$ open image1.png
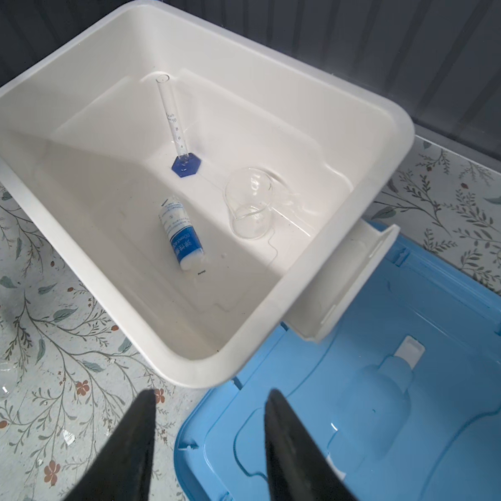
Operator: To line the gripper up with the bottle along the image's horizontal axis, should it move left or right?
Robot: Left
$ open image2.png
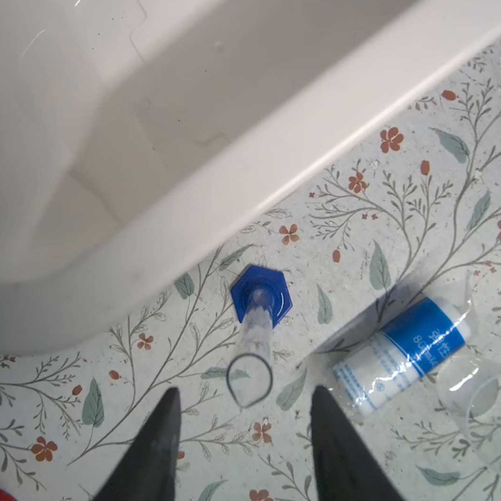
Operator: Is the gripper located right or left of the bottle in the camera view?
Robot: Left
